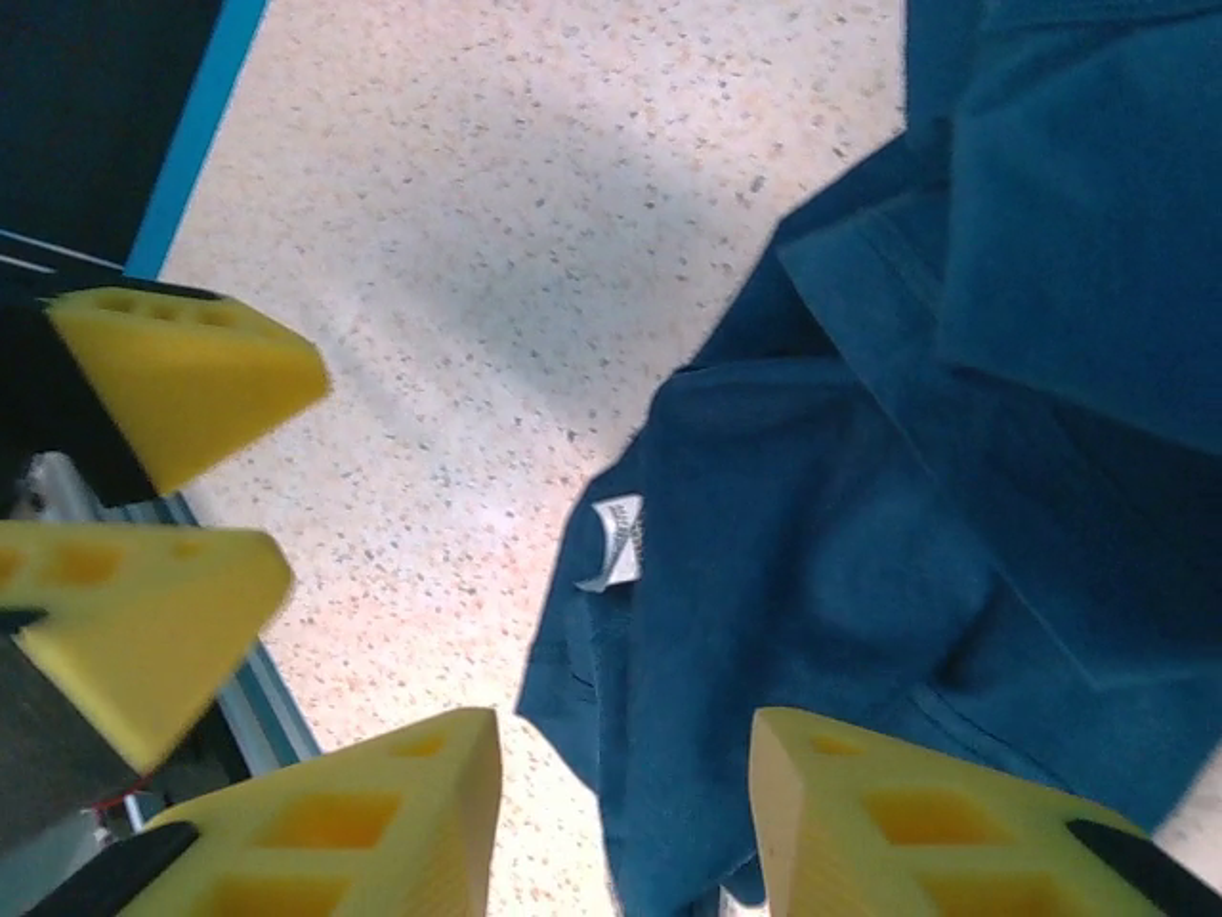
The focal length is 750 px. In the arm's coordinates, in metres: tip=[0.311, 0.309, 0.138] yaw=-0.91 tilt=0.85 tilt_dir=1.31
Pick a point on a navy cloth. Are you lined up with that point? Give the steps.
Navy cloth: at (927, 476)
Where the gripper would land if it went straight down: (848, 683)
Error right in the image ≈ 0.020 m
Error up in the image ≈ 0.042 m
Image right, in the arm's axes = (cos(yaw), sin(yaw)) = (cos(-0.91), sin(-0.91)) = (0.614, -0.790)
Image up, in the arm's axes = (-sin(yaw), cos(yaw)) = (0.790, 0.614)
Move = error right × image right + error up × image up = 0.020 × (0.614, -0.790) + 0.042 × (0.790, 0.614) = (0.045, 0.010) m
Target = tip + move = (0.311, 0.309) + (0.045, 0.010) = (0.356, 0.319) m
Length of the move = √(0.045² + 0.010²) = 0.046 m
Lined up (within 0.02 m)? 0.046 ≥ 0.02, so no
